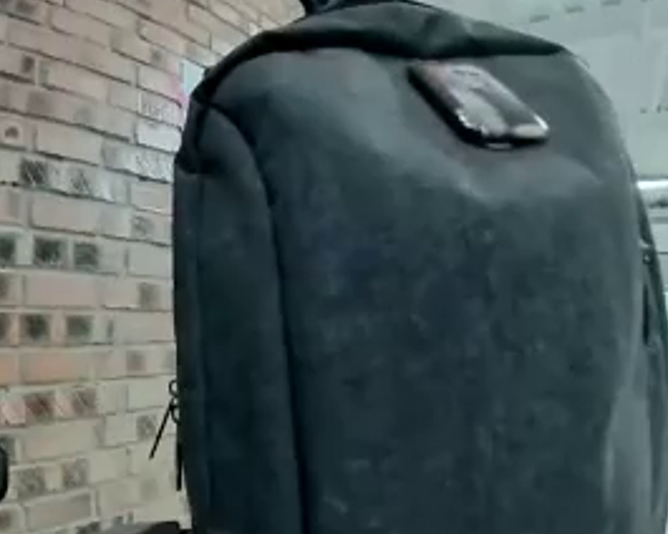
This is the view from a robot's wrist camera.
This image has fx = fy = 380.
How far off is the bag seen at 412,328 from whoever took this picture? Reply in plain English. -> 5 in.
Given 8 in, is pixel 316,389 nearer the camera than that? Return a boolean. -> True
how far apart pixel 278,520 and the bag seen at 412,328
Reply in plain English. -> approx 3 in
